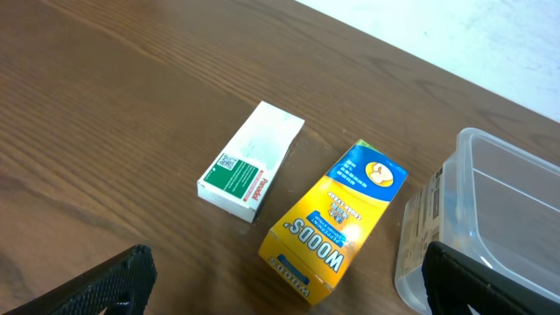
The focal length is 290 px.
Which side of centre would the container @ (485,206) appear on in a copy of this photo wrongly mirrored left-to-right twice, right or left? Right.
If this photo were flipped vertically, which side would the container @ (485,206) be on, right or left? Right.
